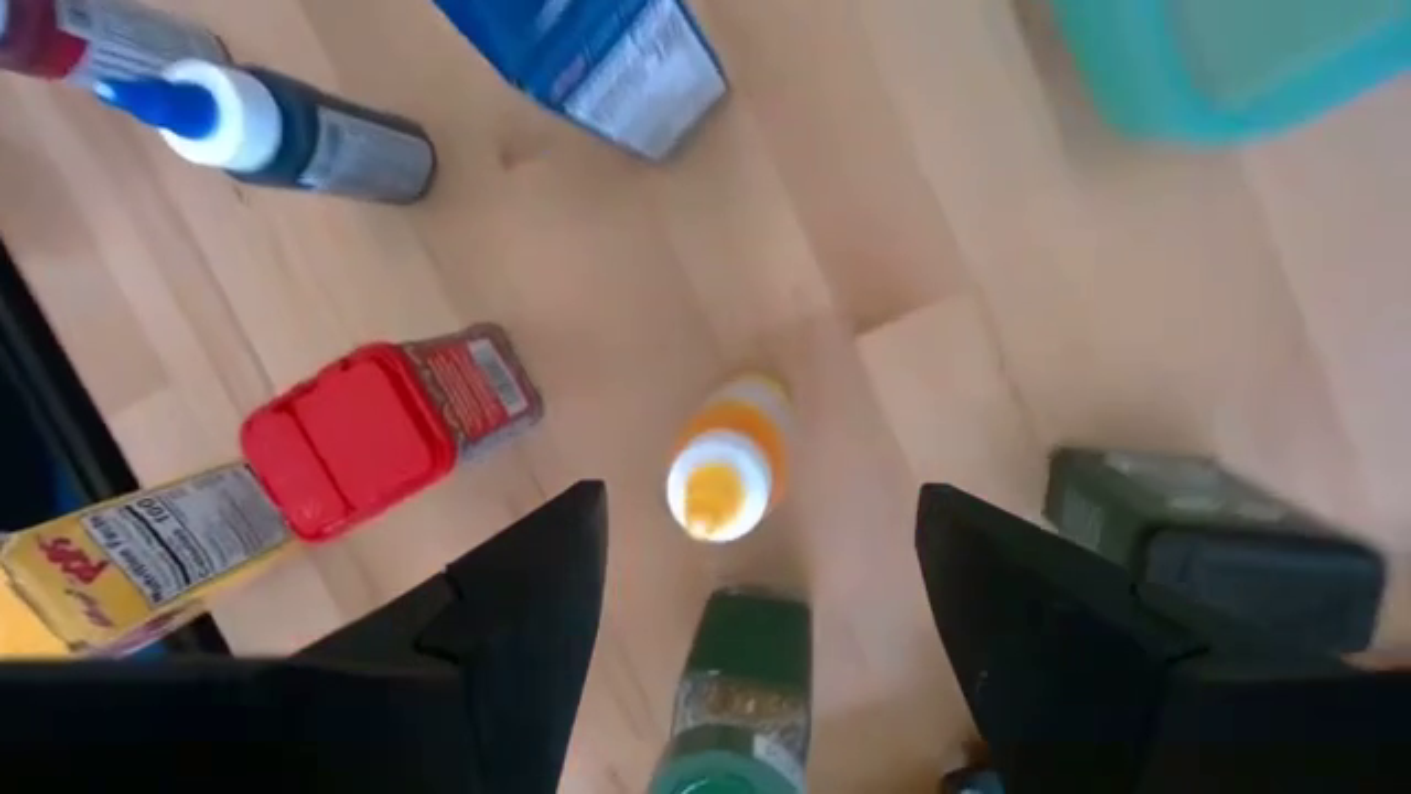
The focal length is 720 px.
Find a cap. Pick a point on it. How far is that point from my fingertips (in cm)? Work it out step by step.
Where the fingertips would meet: pixel (772, 514), depth ≈ 10.9 cm
Cap: pixel (345, 442), depth ≈ 21.8 cm
Forward = object depth - fingertip depth = 21.8 - 10.9 = 10.9 cm
Right of the fingertips ≈ -12.0 cm
Down from the fingertips ≈ -0.3 cm
Total distance = √(forward² + right² + down²) = √(10.9² + (-12.0)² + (-0.3)²) = 16.2 cm
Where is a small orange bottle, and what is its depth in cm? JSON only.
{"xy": [728, 477], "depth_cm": 18.1}
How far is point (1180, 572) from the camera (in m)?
0.185
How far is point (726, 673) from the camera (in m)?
0.225
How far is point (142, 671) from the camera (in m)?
0.035
